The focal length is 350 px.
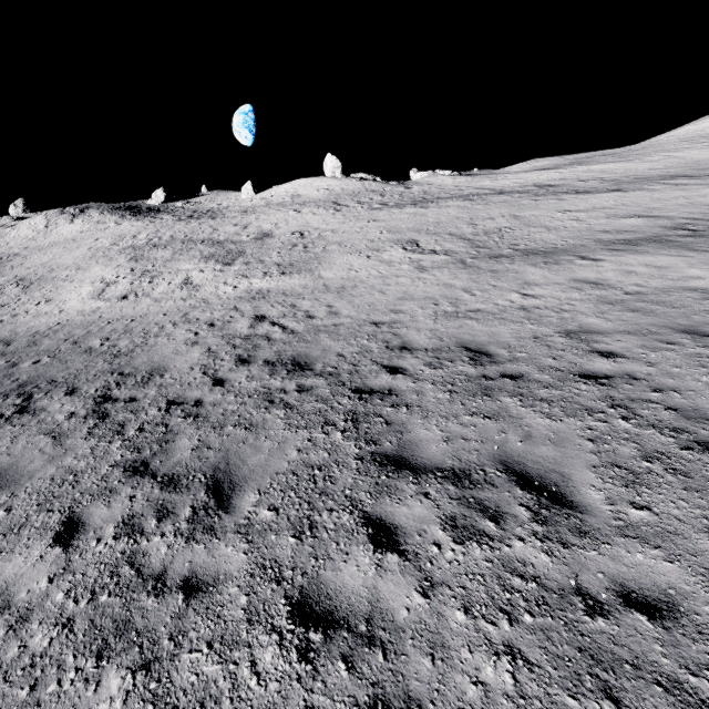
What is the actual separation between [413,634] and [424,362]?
5344mm

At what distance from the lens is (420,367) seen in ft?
24.8

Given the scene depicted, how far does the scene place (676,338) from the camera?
7.02 meters

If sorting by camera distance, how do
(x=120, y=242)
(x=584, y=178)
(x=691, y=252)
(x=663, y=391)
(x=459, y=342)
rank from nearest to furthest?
(x=663, y=391) < (x=459, y=342) < (x=691, y=252) < (x=584, y=178) < (x=120, y=242)

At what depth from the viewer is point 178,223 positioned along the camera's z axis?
135 feet

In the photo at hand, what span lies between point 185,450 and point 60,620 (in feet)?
8.66

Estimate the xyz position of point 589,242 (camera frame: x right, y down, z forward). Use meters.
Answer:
(9.90, -4.73, 14.91)

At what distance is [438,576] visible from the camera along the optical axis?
338 cm

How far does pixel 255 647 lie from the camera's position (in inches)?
120

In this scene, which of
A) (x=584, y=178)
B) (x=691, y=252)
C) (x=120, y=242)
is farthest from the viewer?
(x=120, y=242)

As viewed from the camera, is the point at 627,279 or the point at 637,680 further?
the point at 627,279

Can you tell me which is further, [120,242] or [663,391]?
[120,242]

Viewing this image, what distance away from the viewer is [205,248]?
27531 millimetres

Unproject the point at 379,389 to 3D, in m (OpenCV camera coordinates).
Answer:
(0.49, 0.68, 6.94)

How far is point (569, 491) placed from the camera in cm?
406

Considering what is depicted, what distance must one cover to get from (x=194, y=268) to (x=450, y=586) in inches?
929

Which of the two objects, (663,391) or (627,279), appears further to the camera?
(627,279)

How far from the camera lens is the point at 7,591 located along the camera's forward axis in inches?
155

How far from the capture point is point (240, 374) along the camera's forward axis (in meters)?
8.57

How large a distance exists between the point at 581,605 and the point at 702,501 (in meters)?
1.95

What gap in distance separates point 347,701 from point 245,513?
7.67 feet

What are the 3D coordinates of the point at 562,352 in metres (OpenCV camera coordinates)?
(4.22, -0.03, 7.21)

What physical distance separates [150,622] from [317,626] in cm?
165
